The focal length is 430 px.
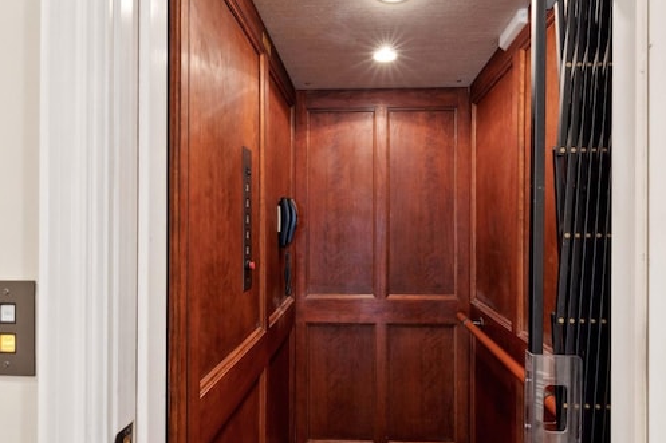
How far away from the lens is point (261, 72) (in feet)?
6.17

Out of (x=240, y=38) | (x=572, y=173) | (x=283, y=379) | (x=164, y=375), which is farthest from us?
(x=283, y=379)

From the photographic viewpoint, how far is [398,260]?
269cm

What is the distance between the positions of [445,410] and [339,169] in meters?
1.64

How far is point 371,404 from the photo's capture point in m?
2.66

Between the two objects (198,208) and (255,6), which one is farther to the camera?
(255,6)

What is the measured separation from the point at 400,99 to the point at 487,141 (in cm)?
64

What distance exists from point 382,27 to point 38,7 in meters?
1.44

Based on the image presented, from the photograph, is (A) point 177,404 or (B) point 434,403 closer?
(A) point 177,404

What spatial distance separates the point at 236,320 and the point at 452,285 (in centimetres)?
160

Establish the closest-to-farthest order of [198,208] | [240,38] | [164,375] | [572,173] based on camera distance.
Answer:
[572,173] < [164,375] < [198,208] < [240,38]

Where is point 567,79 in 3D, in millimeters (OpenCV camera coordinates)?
(405, -244, 739)

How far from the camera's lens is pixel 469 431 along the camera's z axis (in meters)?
2.55

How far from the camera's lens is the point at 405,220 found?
2.68 meters

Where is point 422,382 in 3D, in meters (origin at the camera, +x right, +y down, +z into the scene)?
(0.56, 1.00, 2.63)

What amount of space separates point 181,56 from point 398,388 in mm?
2295

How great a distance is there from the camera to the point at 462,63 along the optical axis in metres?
2.26

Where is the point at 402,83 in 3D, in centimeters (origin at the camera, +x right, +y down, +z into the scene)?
(42, -82, 260)

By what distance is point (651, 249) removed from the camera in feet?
1.92

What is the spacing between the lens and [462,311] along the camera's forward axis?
2592 millimetres

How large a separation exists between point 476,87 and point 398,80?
1.48 feet

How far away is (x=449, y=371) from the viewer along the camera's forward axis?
2.62 m

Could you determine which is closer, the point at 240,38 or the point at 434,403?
the point at 240,38
